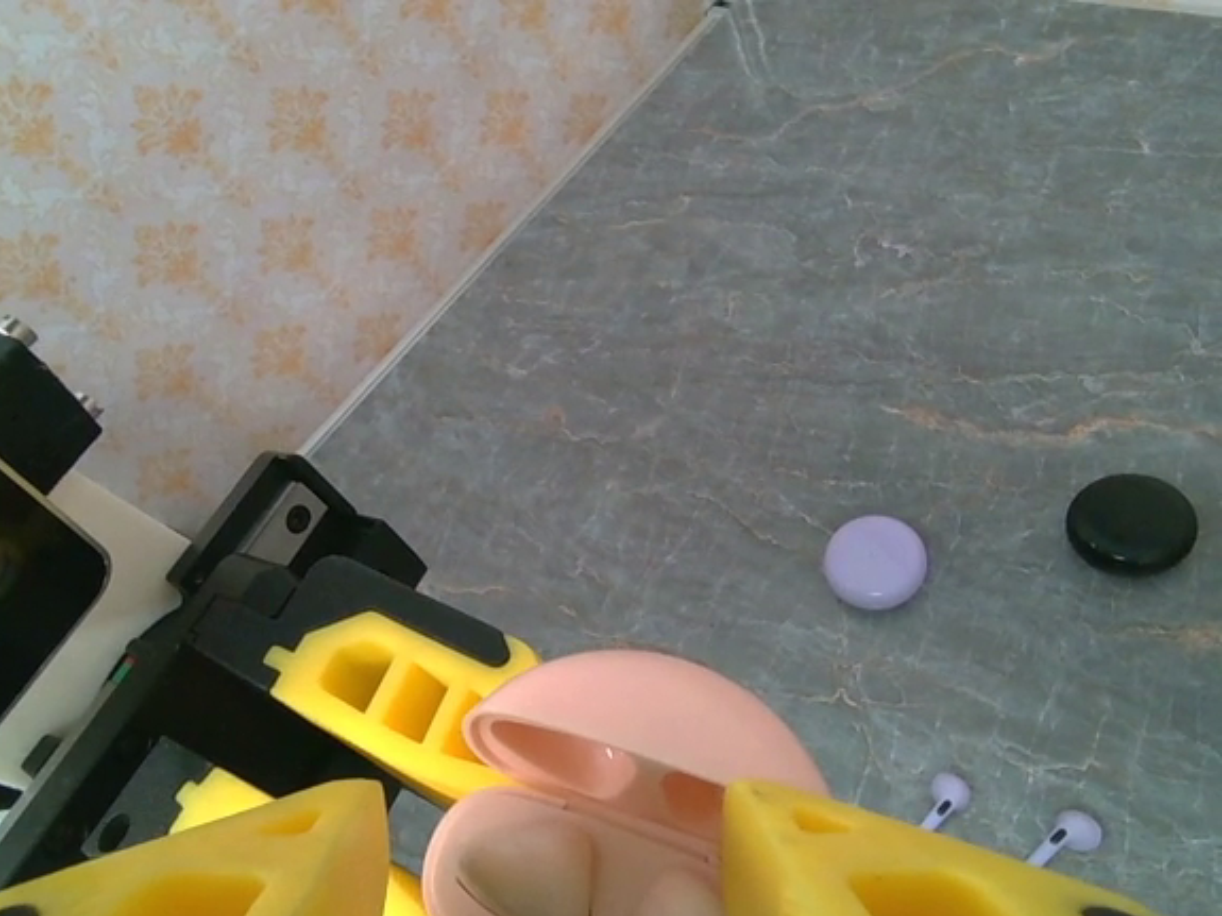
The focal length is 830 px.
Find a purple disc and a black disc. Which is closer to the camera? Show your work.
Purple disc: pixel (876, 564), depth ~ 41.2 cm
Black disc: pixel (1131, 523), depth ~ 36.9 cm
Depths: 36.9 < 41.2
Answer: black disc
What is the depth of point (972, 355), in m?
0.46
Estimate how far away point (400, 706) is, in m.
0.13
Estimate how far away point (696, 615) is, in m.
0.47
